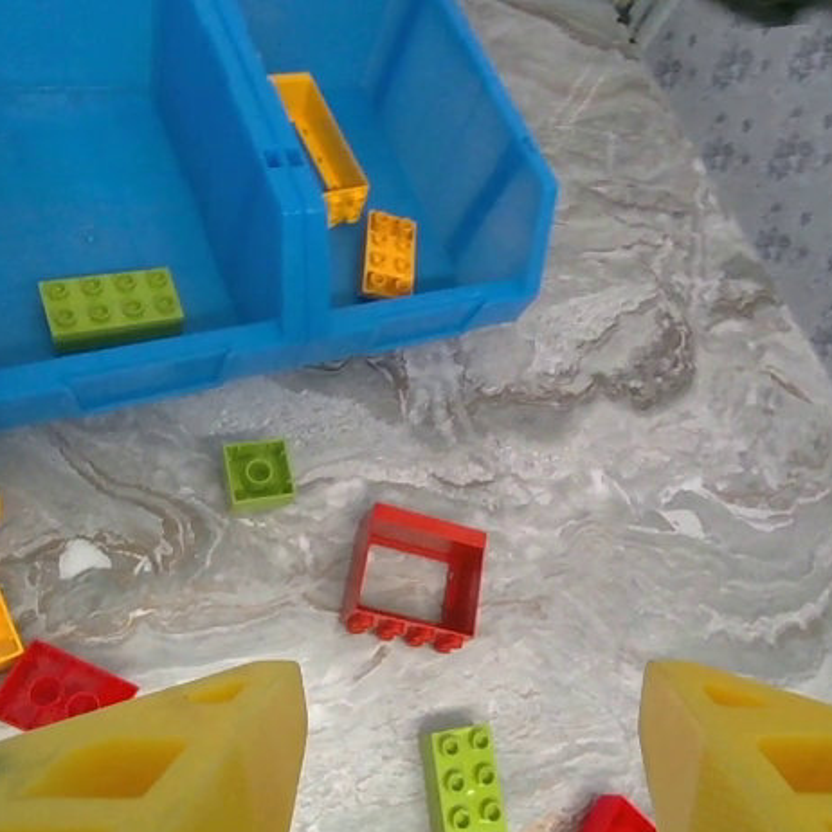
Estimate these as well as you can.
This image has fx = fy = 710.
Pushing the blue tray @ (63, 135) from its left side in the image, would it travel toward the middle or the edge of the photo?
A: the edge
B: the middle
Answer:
B
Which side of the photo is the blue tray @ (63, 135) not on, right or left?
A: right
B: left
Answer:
A
